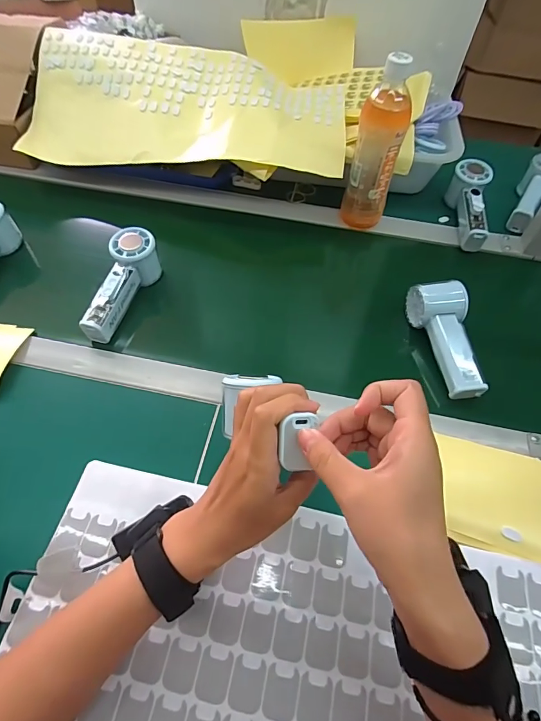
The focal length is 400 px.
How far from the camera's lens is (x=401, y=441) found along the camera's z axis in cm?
23.1

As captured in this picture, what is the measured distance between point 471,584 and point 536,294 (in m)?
0.678

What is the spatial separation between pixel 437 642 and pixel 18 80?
87.5 centimetres

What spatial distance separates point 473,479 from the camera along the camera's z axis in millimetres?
403

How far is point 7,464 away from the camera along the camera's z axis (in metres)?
0.435

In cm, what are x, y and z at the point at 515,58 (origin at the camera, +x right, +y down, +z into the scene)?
(108.0, -133.2, 175.2)

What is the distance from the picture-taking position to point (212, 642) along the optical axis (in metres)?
0.321

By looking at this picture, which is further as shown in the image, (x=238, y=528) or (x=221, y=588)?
(x=221, y=588)

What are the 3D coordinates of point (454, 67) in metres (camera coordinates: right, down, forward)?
(0.321, -0.512, 0.694)

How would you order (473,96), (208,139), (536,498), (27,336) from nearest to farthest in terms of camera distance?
(536,498), (27,336), (208,139), (473,96)

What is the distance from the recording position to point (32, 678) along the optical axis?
0.844 ft

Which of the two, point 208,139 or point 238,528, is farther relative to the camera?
point 208,139

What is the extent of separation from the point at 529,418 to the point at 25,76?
115.1 cm

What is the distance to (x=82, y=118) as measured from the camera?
2.021 feet

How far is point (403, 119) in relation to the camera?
1.614ft

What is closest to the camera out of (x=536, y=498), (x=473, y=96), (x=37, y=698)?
(x=37, y=698)

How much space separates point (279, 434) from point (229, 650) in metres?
0.191

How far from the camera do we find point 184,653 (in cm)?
31.8

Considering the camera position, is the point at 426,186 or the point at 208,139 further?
the point at 426,186

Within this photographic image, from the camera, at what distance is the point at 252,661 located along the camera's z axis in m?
0.314

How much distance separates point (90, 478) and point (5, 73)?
670 millimetres

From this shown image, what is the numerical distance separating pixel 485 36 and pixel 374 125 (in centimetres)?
188.3

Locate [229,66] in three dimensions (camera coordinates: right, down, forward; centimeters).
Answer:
(-6.5, -46.6, 63.0)
